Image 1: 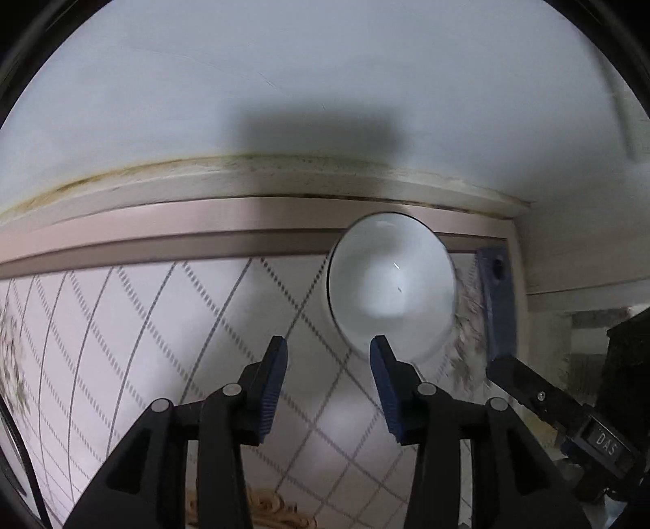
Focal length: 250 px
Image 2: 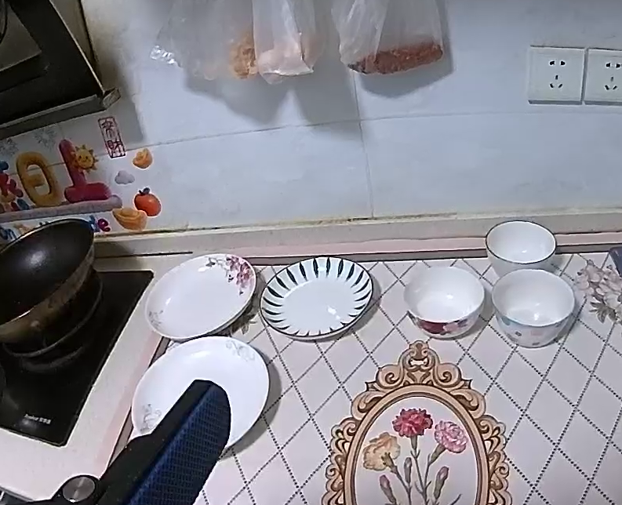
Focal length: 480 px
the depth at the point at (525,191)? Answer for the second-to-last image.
around 25.2 centimetres

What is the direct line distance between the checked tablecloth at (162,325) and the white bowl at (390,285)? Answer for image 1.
around 19.7 centimetres

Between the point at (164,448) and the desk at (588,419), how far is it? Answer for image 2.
around 56.0 centimetres

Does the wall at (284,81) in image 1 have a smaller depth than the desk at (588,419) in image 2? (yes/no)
yes

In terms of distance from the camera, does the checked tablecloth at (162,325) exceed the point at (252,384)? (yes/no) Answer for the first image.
yes

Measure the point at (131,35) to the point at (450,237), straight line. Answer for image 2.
around 65.5 centimetres

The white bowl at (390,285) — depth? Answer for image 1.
around 20.5 centimetres

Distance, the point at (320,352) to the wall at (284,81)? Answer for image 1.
around 20.3 centimetres

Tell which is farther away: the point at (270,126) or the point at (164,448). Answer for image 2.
the point at (270,126)

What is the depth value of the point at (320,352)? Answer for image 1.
around 21.0 centimetres

